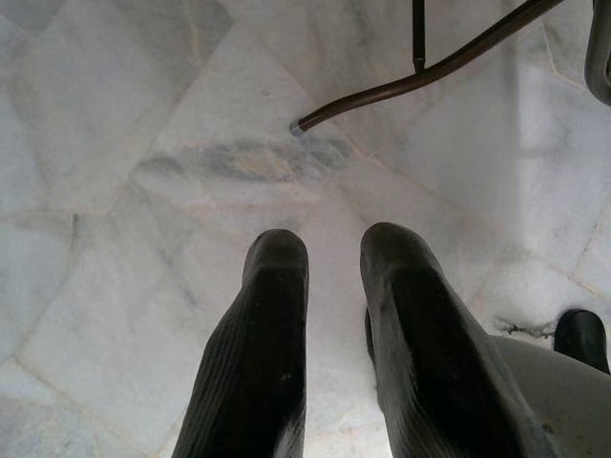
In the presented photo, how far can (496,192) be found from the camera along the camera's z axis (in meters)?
0.629

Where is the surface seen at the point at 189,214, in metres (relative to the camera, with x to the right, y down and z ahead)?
(-0.205, -0.025, 0.672)

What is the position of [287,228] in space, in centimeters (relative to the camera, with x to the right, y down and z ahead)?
(-3.4, 0.0, 65.3)

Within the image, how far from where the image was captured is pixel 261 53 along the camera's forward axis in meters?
0.690

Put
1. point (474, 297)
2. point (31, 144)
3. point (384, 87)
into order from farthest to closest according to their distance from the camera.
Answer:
point (31, 144) → point (474, 297) → point (384, 87)

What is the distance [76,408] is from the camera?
65.2cm

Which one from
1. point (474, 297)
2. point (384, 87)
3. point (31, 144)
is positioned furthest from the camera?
point (31, 144)

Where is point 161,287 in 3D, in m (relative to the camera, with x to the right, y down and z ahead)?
(-0.250, 0.101, 0.663)

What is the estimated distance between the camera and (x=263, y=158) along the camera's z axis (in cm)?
66.9

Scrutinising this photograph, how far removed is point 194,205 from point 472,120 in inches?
19.33

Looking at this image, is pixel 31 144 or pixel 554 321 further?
pixel 31 144

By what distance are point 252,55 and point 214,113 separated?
124 mm

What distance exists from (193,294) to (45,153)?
0.391 metres

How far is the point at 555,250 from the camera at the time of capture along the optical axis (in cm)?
61.4

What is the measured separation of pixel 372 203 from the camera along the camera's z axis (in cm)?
64.2

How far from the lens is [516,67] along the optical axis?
0.646m

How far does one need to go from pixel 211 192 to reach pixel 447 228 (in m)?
0.400

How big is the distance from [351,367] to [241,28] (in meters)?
0.621

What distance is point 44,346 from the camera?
2.200 feet

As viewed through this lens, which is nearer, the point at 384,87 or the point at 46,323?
the point at 384,87

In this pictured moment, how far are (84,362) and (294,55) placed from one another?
0.643 m

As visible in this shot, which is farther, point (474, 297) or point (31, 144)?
point (31, 144)

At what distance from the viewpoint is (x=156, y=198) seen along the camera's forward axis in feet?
2.236
